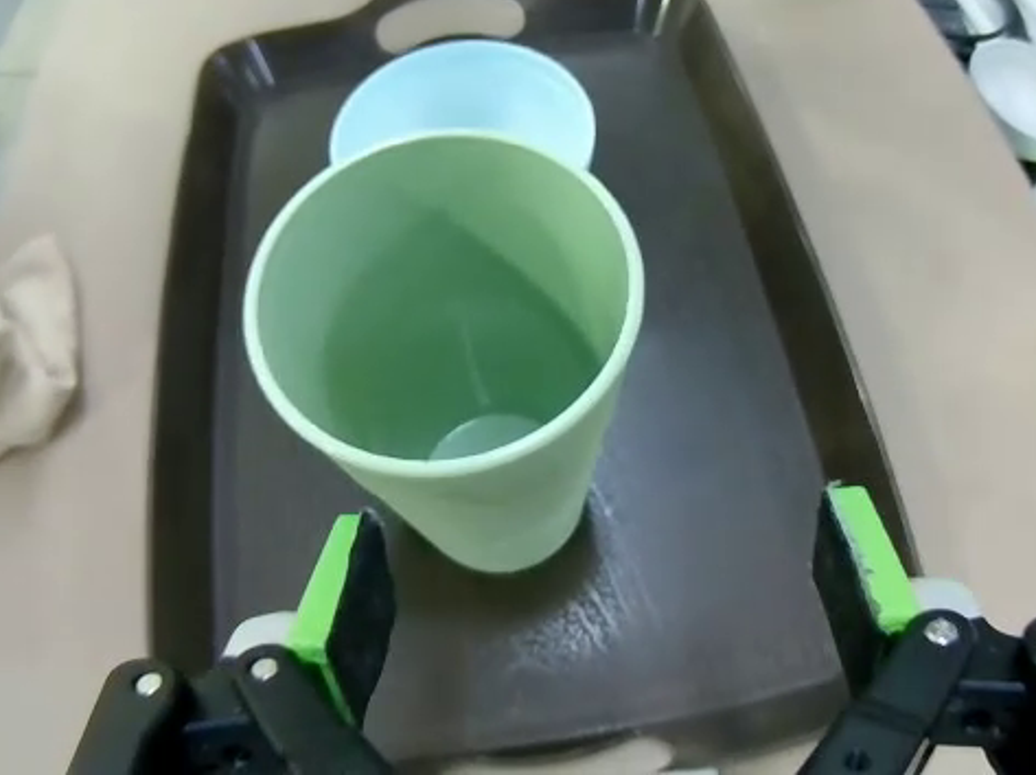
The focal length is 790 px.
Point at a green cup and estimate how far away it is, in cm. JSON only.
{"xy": [443, 362], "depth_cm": 26.6}
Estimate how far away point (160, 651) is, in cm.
24.7
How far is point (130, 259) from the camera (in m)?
0.36
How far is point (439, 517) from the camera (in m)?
0.18
